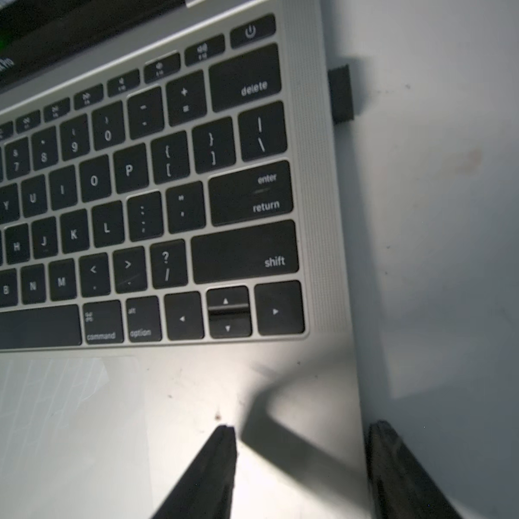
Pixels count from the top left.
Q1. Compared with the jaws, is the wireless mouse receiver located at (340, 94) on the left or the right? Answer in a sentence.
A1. It's right for the wireless mouse receiver located at (340, 94).

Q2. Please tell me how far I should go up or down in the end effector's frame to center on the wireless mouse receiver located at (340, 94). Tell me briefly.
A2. Approximately 9.3cm up.

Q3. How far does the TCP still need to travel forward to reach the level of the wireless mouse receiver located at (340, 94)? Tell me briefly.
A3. 4.4cm or so.

